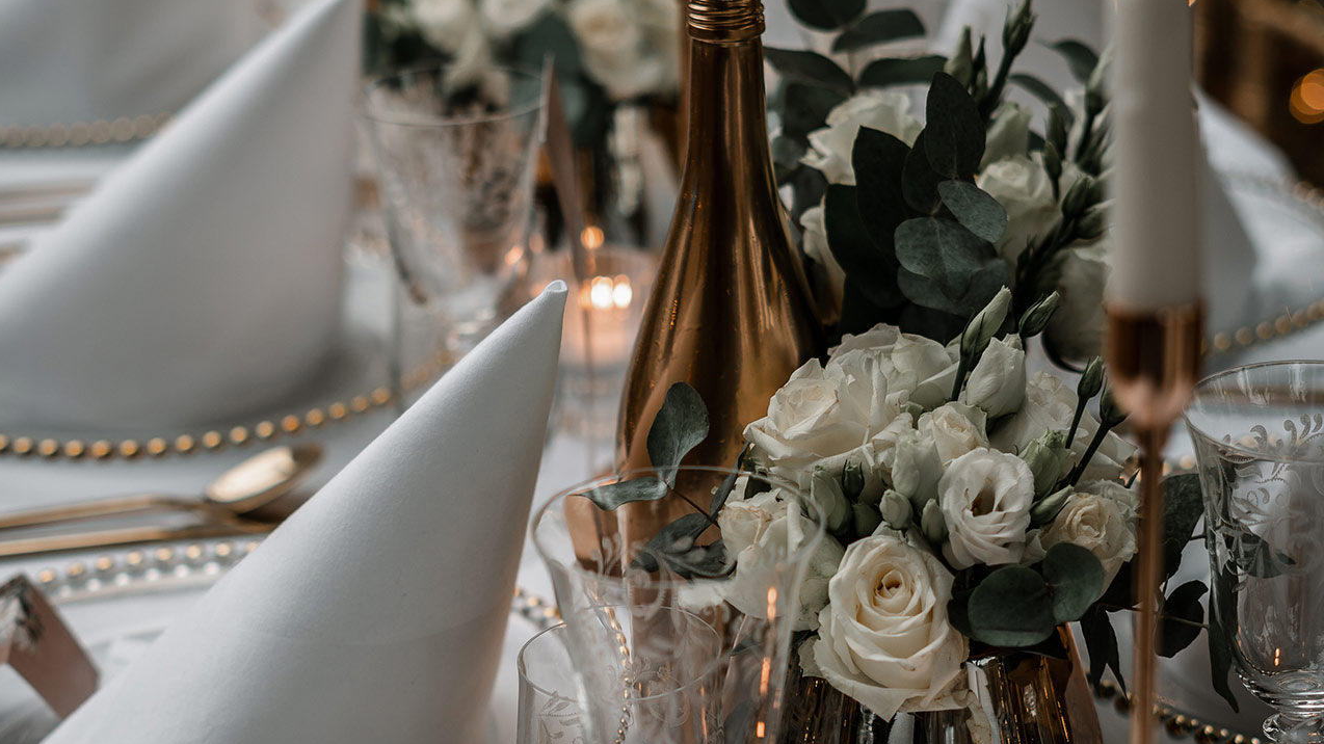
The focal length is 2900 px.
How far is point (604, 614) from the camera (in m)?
0.81
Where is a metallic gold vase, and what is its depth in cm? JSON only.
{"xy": [722, 250], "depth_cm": 95.5}
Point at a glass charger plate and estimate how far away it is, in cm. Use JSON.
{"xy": [232, 426], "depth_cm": 128.8}
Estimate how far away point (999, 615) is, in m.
0.84
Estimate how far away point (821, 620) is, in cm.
84.5
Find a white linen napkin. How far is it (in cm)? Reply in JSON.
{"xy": [313, 660], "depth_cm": 91.5}
